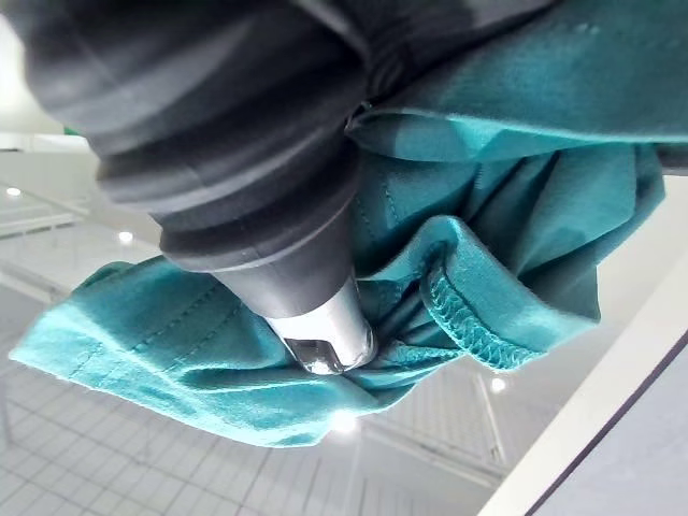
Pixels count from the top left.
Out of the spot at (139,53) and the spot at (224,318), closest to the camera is the spot at (139,53).
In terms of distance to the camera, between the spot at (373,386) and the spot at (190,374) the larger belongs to the spot at (373,386).
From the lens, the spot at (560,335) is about 8.1 cm away.
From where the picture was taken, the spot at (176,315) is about 7.6 cm away.
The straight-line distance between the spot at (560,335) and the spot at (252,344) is 7.8 cm.
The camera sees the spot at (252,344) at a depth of 8.4 cm.
